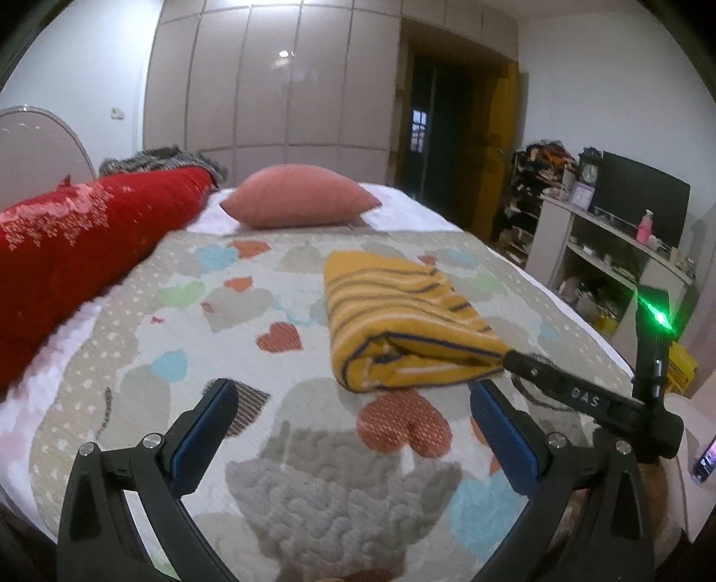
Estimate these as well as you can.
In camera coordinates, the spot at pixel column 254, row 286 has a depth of 17.3 inches.
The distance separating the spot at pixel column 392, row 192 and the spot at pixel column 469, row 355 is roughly 46.5 inches.
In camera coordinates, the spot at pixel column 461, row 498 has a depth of 6.7 inches.
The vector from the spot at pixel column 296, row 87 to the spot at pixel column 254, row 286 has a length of 80.7 inches.
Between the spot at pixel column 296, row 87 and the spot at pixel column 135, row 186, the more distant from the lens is the spot at pixel column 296, row 87.
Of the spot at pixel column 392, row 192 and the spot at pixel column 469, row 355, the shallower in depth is the spot at pixel column 469, row 355.
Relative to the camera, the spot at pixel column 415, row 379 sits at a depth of 10.5 inches.
